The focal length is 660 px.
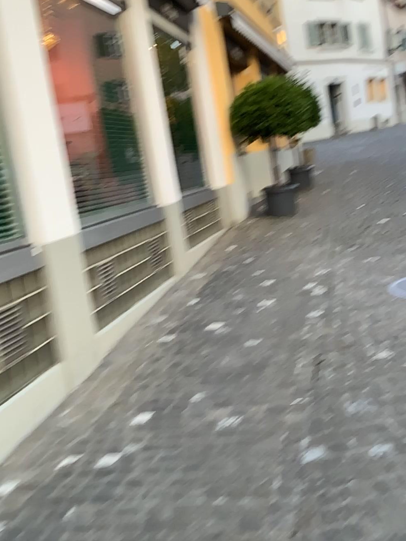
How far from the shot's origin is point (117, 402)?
12.7 ft

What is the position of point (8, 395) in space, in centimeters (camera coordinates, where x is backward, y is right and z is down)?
(-361, -103, 66)

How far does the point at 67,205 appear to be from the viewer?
434 centimetres

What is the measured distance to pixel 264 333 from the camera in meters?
4.65

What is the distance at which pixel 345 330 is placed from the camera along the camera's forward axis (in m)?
4.44

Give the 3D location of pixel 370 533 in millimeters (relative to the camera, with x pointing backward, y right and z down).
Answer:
(-2347, 584, 912)

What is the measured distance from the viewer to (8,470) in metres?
3.24

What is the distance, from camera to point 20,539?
2677 mm

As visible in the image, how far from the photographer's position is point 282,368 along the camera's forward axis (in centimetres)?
400

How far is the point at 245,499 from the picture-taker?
2.69m

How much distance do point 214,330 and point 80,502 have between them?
7.06ft

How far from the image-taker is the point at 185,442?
3252 millimetres

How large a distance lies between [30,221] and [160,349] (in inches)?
51.1

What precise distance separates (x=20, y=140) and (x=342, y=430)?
2.47m

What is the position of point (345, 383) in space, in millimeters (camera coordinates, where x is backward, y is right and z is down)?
(-3618, 777, 615)
